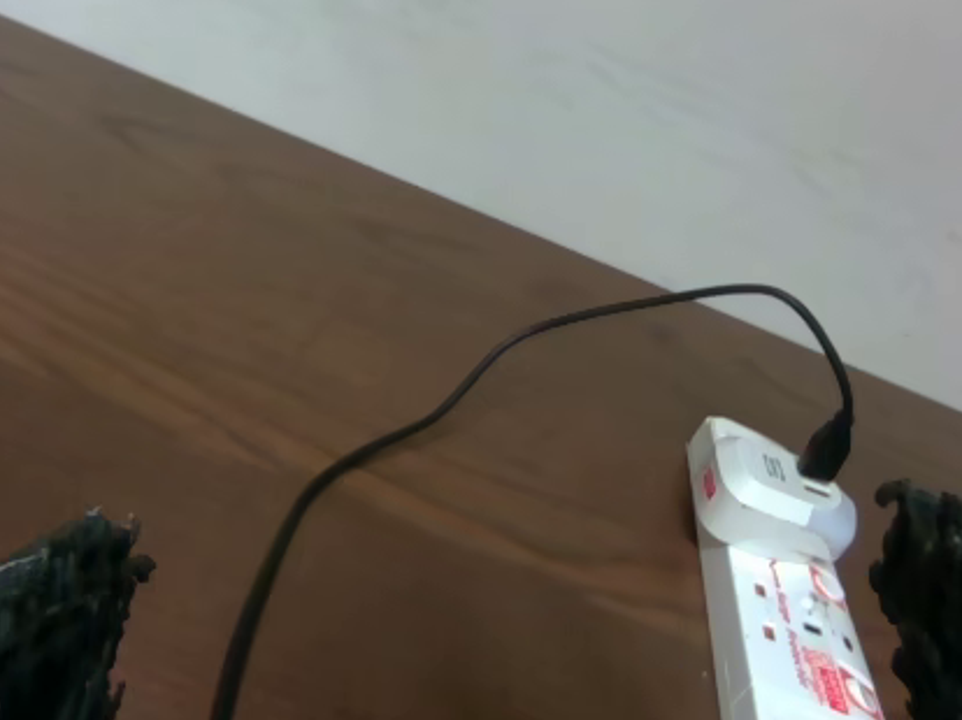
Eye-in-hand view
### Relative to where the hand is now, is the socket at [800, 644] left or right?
The socket at [800, 644]? right.

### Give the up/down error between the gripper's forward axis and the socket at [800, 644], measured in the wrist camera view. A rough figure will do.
Move 175 millimeters down.

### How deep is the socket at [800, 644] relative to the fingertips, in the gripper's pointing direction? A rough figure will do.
Still 143 millimeters.

